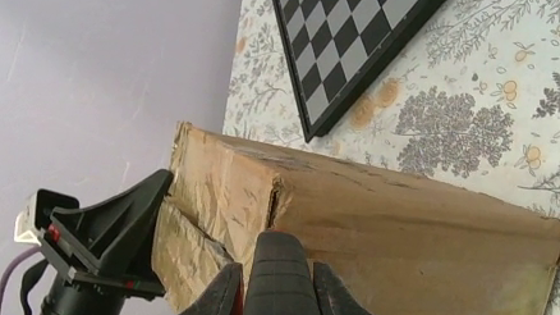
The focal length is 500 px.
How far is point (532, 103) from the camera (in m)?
0.363
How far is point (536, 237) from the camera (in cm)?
30.5
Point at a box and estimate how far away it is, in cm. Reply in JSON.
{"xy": [453, 264], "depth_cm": 27.9}
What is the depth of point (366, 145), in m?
0.520
